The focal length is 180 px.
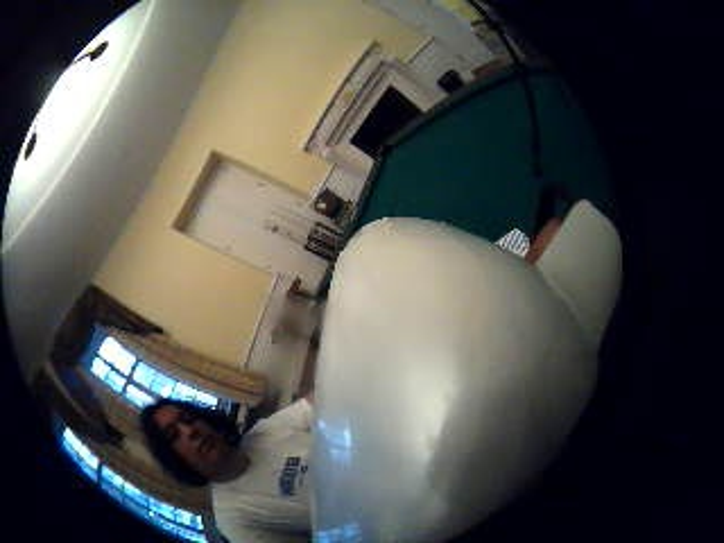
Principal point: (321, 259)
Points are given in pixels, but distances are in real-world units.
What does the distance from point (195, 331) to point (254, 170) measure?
277.2 centimetres

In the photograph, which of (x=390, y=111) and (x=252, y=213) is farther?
(x=252, y=213)

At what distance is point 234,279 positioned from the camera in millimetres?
2604

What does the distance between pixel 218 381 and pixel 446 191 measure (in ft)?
8.896

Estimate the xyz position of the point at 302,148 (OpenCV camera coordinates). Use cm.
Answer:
(-31.9, -187.8, 262.6)

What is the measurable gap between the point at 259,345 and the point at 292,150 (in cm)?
321.0

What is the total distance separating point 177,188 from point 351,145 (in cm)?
311.7

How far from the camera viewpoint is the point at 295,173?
277.9 centimetres

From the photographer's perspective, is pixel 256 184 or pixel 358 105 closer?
pixel 358 105

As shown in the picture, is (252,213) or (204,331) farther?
(252,213)

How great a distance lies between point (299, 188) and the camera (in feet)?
9.318

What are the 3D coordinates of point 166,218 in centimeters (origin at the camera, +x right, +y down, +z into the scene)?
(-260.8, -70.0, 228.7)

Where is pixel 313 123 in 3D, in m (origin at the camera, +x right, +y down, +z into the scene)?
(-0.125, -2.208, 2.374)

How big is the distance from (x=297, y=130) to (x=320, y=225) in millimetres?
1702

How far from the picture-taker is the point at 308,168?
281.1 cm

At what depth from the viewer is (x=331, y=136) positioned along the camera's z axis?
2.498 m

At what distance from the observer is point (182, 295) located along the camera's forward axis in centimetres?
217.0

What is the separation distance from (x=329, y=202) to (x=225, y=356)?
2926mm

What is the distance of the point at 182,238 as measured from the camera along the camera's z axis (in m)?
2.379

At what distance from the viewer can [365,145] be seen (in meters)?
2.610

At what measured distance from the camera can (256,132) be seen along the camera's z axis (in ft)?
7.921
